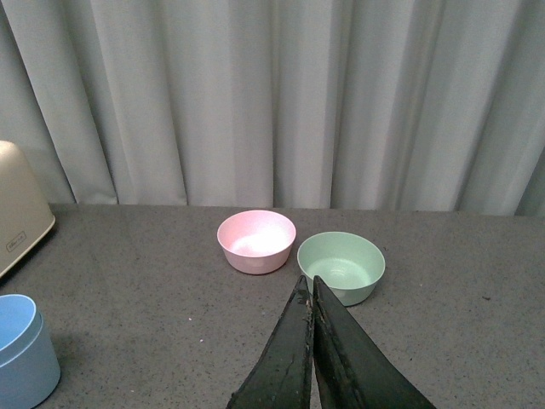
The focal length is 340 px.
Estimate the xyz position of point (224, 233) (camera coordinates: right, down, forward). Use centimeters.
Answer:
(-7.5, 3.8, 52.6)

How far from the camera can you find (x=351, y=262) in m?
0.499

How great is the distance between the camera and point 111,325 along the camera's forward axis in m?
0.414

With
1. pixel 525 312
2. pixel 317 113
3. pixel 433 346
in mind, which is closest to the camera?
pixel 433 346

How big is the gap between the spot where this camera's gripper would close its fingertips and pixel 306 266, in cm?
39.1

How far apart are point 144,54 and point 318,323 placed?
53.2 centimetres

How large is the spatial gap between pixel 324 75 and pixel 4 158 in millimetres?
483

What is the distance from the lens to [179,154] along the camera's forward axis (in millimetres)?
621

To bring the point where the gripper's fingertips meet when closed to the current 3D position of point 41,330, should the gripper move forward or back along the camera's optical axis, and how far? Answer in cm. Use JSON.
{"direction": "forward", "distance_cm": 21.1}

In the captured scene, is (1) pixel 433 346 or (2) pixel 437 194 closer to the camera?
(1) pixel 433 346

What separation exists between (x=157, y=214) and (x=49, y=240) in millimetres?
181

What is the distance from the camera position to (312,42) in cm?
50.2

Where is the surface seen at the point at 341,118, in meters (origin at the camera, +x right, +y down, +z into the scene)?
(0.123, -0.161, 0.610)

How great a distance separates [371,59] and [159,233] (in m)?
0.454

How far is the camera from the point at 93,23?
0.508 meters

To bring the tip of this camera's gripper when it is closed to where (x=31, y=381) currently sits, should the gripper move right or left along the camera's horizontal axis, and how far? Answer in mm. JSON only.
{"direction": "left", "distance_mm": 229}

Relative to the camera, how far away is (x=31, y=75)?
50.1 centimetres

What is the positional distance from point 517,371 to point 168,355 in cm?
38.0

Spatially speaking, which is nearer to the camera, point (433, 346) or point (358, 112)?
point (433, 346)

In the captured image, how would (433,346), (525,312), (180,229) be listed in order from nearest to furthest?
(433,346) → (525,312) → (180,229)

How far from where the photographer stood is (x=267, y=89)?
54.9cm

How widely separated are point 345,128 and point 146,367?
0.482 m

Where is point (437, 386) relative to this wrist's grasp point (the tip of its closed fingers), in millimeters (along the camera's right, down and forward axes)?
(162, 161, 246)

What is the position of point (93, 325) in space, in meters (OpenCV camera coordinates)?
(-0.221, 0.144, 0.414)

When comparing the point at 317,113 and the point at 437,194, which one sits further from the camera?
the point at 437,194

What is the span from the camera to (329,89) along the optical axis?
1.754 feet

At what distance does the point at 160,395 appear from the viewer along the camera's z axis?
337 millimetres
